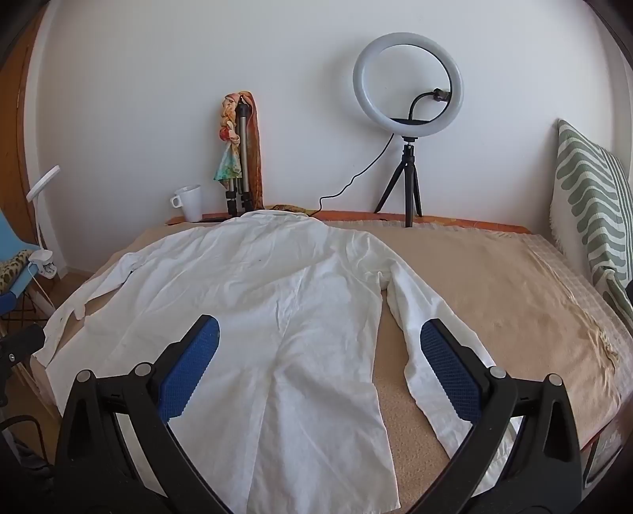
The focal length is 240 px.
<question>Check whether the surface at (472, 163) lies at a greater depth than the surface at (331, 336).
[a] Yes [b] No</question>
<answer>a</answer>
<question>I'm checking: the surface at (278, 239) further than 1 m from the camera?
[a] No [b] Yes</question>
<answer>a</answer>
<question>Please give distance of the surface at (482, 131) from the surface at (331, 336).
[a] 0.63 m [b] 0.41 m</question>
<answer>a</answer>
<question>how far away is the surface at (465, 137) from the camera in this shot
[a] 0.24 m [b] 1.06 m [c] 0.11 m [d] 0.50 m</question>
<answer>d</answer>
